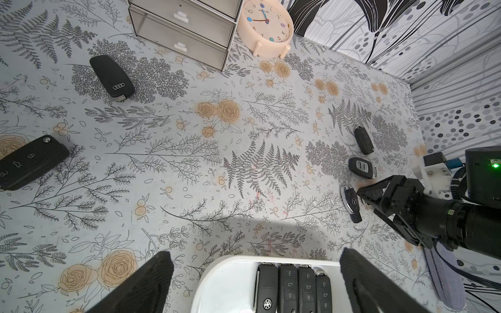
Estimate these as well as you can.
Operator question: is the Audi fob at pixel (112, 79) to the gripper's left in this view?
yep
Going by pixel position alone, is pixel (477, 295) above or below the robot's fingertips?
below
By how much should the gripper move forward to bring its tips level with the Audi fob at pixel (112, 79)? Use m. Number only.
0.208
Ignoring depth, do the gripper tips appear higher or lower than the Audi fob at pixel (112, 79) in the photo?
lower
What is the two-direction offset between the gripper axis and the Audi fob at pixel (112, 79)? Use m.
0.200 left; 0.069 up
